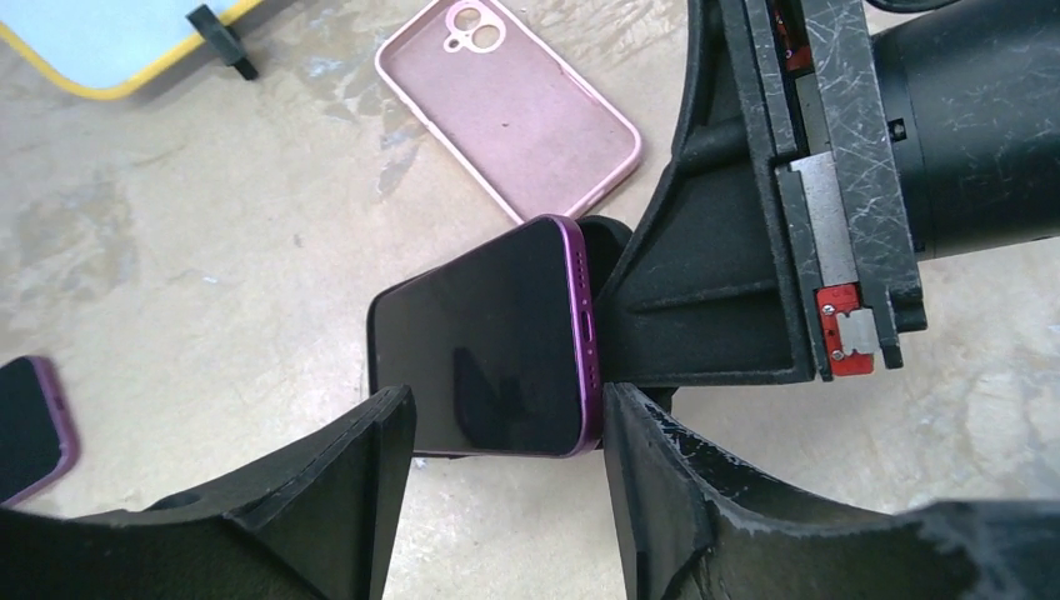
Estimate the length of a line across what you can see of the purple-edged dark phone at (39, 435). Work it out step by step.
True size ≈ 6.9 cm
Opposite edges: (39, 358), (39, 489)
Size in the image = 489 - 358 = 131 px
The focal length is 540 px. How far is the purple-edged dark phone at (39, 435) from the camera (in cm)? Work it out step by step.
Depth = focal length · true size / size in the image = 540 · 6.9 / 131 = 28.4 cm
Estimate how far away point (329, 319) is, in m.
0.276
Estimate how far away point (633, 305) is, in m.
0.158
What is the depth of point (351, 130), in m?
0.300
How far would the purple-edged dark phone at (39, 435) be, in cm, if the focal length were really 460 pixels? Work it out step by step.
Depth = focal length · true size / size in the image = 460 · 6.9 / 131 = 24.2 cm
